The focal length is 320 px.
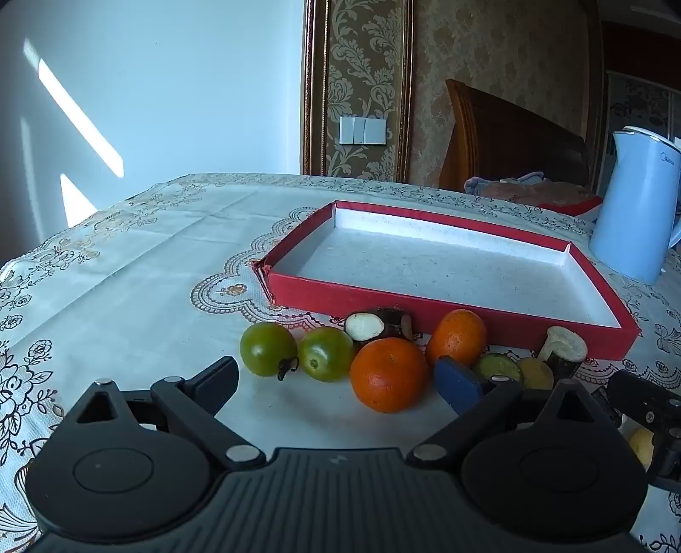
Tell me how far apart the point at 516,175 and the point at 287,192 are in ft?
4.260

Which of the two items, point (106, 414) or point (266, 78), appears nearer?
point (106, 414)

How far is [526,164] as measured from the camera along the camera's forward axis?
1.355 m

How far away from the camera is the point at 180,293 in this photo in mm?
260

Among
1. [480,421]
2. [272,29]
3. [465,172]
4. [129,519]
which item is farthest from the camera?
[465,172]

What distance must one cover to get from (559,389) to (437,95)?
131.0cm

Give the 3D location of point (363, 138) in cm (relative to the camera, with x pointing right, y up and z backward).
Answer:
(8.6, 47.0, -95.5)

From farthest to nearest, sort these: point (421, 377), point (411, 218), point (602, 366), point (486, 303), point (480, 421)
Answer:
point (411, 218) → point (486, 303) → point (602, 366) → point (421, 377) → point (480, 421)

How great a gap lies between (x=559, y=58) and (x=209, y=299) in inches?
98.13

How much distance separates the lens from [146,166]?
0.750 metres

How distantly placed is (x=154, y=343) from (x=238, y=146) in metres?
0.800

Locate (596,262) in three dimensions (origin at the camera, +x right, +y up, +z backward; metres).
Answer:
(0.395, 0.032, -0.365)

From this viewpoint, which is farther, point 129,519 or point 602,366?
point 602,366

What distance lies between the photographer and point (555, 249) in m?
0.332

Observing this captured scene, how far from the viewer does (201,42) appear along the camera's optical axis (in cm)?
64.2

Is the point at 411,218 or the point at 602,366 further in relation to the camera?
the point at 411,218

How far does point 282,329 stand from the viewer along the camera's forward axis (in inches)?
7.36

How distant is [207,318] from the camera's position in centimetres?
23.3

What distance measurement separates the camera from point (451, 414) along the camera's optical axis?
16.4cm

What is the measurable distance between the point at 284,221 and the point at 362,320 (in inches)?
10.47

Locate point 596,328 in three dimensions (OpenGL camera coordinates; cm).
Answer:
(19.3, -3.4, -17.7)

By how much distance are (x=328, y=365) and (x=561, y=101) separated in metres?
2.469

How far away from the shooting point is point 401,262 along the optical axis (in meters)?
0.325
